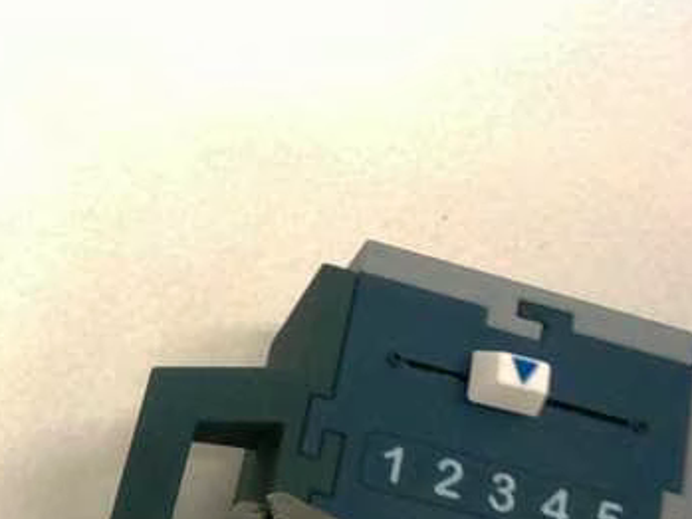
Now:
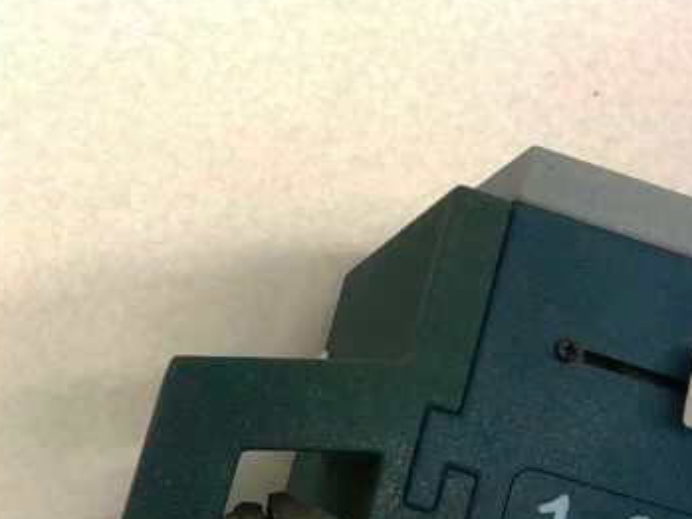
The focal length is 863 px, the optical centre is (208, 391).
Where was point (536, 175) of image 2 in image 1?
[370, 256]
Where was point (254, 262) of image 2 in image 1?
[208, 338]
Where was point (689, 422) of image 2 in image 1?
[471, 398]
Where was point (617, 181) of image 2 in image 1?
[420, 259]
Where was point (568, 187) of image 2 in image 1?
[391, 262]
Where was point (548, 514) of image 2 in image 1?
[390, 458]
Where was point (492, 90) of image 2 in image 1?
[371, 217]
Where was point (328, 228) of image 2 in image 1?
[259, 313]
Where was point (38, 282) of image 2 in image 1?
[55, 354]
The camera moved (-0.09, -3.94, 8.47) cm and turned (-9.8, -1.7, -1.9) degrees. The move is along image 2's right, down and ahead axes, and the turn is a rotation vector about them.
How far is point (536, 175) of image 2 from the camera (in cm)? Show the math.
Match in image 1: (370, 256)
Lens distortion: small
Without the rotation = (370, 256) rotated by (9.8, 1.7, 1.9) degrees = (411, 104)
Shift in x = 411 - 536 = -125 px
Pixels from centre = 411 - 208 = 203 px
Depth = (focal length * move right - pixels from centre * move ahead) / shift = (863 * (-0.09) - 203 * 8.47) / (-125) = (-77.67 - 1719.41) / (-125) = -1797.08 / (-125) = 14.4 cm
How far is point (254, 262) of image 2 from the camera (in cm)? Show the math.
Match in image 1: (208, 338)
Lens distortion: small
Without the rotation = (208, 338) rotated by (9.8, 1.7, 1.9) degrees = (238, 187)
Shift in y = 187 - 262 = -75 px
Pixels from centre = 187 - 391 = -204 px
Depth = (focal length * move down - pixels from centre * move ahead) / shift = (863 * (-3.94) - (-204) * 8.47) / (-75) = (-3400.22 - (-1727.88)) / (-75) = -1672.34 / (-75) = 22.3 cm
